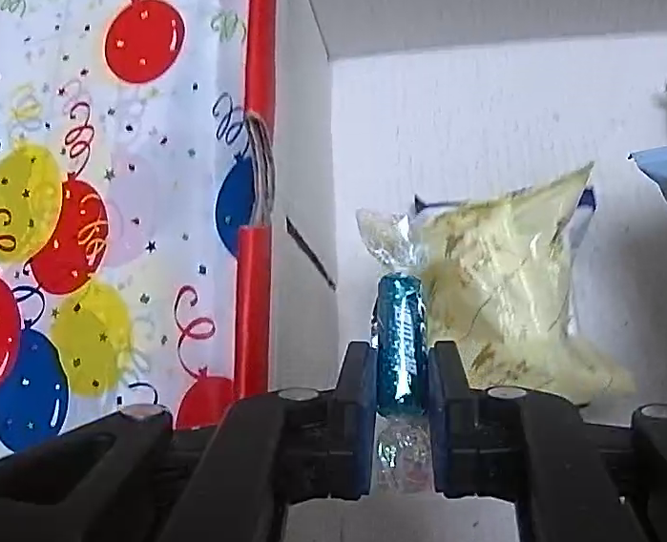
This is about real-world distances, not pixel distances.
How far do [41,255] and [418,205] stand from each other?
0.163m

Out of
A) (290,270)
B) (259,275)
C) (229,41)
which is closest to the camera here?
(259,275)

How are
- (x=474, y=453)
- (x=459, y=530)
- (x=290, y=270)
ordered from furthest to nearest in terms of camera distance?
(x=459, y=530)
(x=290, y=270)
(x=474, y=453)

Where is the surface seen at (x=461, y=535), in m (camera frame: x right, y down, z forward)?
(0.042, 0.092, 0.233)

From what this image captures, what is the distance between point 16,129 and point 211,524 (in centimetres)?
29.8

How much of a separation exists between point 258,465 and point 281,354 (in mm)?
87

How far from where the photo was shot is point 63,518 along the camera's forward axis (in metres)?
0.070

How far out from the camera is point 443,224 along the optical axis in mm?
201

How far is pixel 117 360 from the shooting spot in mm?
274

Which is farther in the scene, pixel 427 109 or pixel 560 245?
pixel 427 109

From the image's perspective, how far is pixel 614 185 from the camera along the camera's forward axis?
0.836 feet

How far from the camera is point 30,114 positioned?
1.045ft

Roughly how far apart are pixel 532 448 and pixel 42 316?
24.8cm

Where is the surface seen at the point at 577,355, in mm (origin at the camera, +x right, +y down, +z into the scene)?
(68, 25, 192)

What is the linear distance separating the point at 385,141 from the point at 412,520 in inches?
5.66

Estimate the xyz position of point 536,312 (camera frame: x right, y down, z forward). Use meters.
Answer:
(0.054, 0.012, 0.188)

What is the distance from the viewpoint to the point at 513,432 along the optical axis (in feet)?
0.333

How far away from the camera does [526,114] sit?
0.883ft

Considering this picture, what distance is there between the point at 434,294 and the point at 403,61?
0.420ft

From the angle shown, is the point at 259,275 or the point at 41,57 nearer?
the point at 259,275

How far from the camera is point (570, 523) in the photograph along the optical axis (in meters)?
0.069

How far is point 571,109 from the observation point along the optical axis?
0.266 meters

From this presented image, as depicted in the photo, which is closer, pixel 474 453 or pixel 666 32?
pixel 474 453
